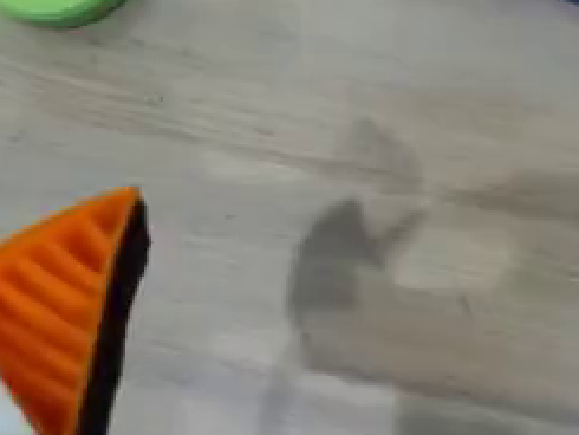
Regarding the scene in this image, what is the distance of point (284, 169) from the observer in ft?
1.335

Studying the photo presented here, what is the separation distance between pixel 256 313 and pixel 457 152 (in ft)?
0.393

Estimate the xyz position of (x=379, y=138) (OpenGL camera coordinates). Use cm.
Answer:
(4.2, 3.7, -40.0)

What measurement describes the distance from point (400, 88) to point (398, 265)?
0.271 feet

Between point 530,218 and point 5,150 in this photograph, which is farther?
point 5,150

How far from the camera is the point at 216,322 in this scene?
16.23 inches

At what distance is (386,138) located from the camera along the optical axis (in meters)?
0.400

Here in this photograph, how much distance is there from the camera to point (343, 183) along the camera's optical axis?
15.86 inches

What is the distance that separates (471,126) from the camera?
0.393m

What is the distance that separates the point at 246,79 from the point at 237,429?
16.4 centimetres

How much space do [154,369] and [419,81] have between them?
0.603ft

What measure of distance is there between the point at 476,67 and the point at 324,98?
2.83 inches

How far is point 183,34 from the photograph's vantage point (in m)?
0.415

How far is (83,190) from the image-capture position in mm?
422

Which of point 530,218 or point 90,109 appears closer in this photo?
point 530,218

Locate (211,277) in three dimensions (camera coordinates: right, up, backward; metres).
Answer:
(-0.036, -0.028, -0.413)

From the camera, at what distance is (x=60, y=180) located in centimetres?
42.4

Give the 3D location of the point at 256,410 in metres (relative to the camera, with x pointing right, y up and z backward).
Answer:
(-0.015, -0.089, -0.409)

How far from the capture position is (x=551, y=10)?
0.388 metres

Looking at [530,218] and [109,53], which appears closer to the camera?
[530,218]

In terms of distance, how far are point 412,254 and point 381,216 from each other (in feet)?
0.074
